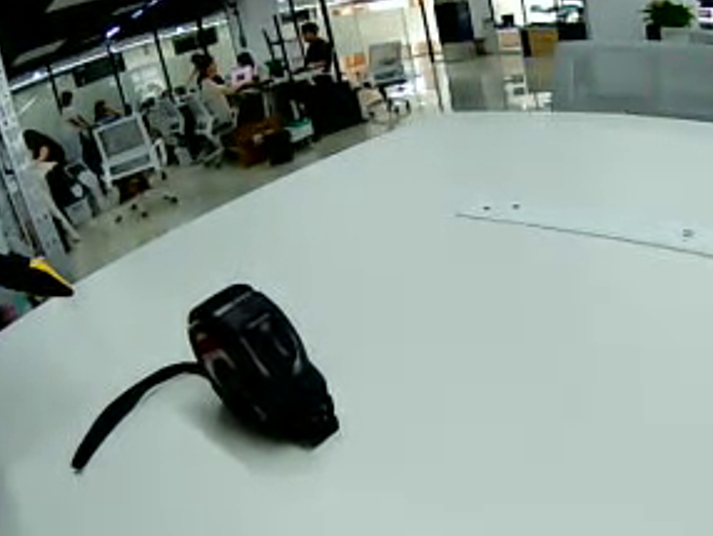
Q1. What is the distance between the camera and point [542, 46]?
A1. 528.1cm

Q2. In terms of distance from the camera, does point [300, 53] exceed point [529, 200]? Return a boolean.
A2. true

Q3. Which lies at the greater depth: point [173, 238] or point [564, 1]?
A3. point [564, 1]

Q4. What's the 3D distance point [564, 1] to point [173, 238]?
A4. 571.9cm

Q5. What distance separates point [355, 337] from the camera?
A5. 40.1cm

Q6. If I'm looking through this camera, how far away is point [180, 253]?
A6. 68.7cm

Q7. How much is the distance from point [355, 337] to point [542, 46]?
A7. 588.4cm

